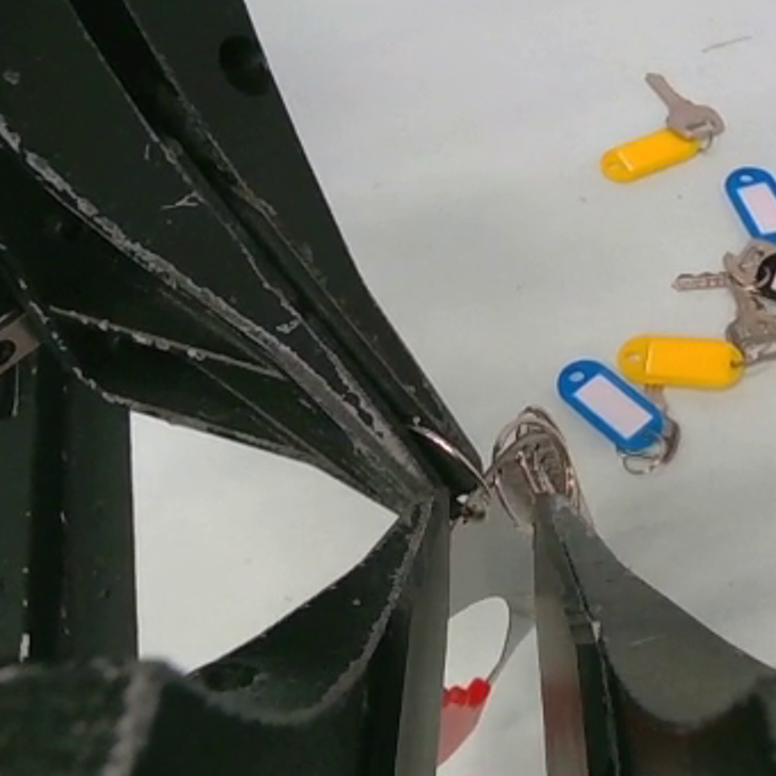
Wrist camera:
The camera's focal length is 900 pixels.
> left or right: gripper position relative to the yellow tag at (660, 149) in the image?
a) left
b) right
a) left
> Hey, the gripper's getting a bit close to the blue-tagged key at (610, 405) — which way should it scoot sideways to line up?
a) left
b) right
b) right
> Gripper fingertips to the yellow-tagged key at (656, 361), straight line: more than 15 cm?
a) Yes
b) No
a) Yes
